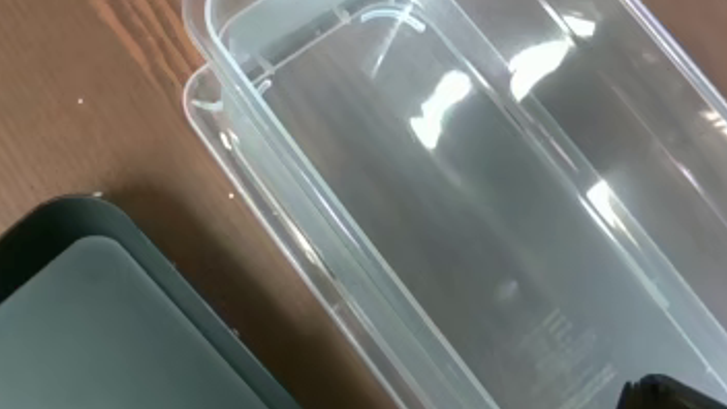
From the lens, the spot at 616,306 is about 33 cm away.
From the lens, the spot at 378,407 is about 29 cm away.
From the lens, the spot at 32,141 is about 28 cm away.
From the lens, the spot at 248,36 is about 27 cm away.
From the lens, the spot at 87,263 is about 28 cm away.
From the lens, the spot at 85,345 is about 27 cm away.
